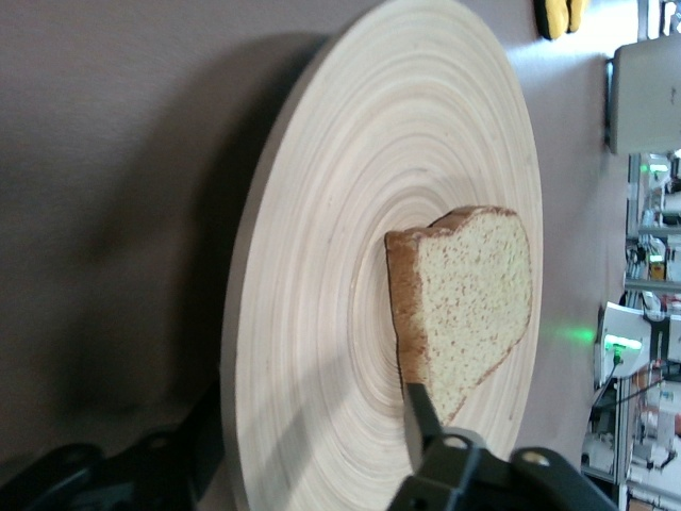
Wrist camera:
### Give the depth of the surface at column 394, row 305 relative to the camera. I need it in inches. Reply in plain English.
Depth: 8.8 inches.

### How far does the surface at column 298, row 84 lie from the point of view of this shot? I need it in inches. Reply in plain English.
Estimated at 5.0 inches.

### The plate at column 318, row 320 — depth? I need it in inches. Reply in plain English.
Maybe 6.6 inches.

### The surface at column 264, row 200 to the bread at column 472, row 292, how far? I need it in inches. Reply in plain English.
The distance is about 6.9 inches.

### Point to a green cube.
This image doesn't seem to have a green cube in it.

